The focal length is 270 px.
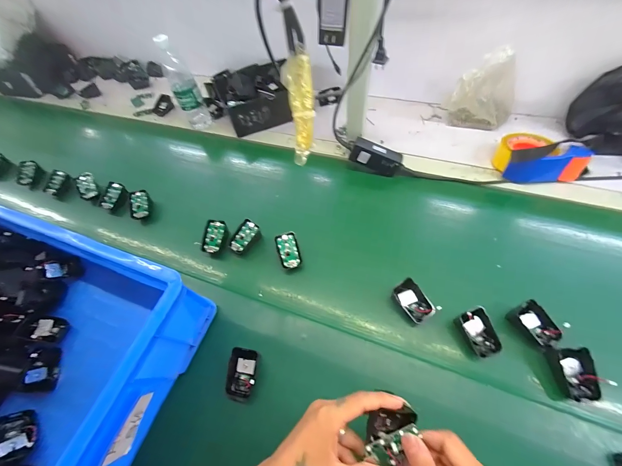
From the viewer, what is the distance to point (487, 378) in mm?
397

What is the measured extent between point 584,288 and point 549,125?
0.731 meters

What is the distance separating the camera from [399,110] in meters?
0.761

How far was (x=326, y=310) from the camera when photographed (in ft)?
1.555

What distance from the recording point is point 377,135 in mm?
707

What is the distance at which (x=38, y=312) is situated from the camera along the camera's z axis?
0.486 meters

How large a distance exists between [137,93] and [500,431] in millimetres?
1351

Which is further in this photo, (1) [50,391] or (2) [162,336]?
(1) [50,391]

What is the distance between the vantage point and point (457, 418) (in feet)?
1.252

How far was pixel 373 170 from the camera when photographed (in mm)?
643

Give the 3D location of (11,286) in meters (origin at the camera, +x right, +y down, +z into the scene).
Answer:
(-0.588, 0.105, 0.524)

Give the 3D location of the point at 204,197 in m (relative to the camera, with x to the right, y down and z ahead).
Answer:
(-0.308, -0.103, 0.773)

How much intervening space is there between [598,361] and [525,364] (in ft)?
3.208

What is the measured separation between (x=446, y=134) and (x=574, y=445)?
24.85 inches

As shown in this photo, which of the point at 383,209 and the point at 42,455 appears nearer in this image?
the point at 42,455

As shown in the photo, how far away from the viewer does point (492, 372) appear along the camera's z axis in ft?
1.308

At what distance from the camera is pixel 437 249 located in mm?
731

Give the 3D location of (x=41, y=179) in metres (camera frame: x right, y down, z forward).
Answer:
(-0.780, -0.156, 0.771)

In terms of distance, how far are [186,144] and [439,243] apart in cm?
75.0

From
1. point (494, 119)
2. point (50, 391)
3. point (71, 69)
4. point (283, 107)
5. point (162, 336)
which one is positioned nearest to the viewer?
point (162, 336)

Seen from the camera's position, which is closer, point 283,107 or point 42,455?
point 42,455

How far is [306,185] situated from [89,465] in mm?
589

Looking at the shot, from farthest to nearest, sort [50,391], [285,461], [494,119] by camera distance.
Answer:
1. [494,119]
2. [50,391]
3. [285,461]
